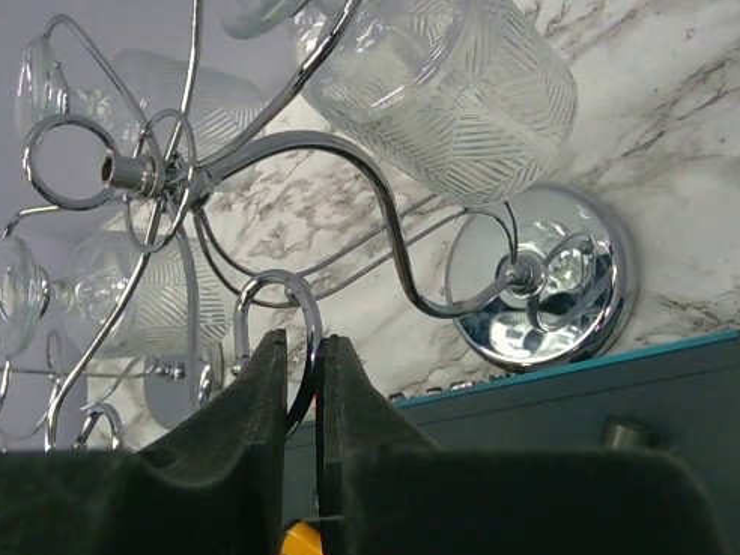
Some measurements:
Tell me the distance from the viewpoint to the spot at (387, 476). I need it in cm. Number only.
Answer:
3.6
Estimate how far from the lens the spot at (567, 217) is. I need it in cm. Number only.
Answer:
44.2
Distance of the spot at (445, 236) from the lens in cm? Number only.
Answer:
52.6
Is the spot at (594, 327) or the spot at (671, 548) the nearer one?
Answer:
spot at (671, 548)
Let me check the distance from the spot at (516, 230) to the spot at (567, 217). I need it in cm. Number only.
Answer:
4.0
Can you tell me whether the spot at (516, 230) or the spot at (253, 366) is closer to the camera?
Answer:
spot at (253, 366)
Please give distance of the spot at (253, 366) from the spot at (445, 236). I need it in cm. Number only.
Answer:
42.2
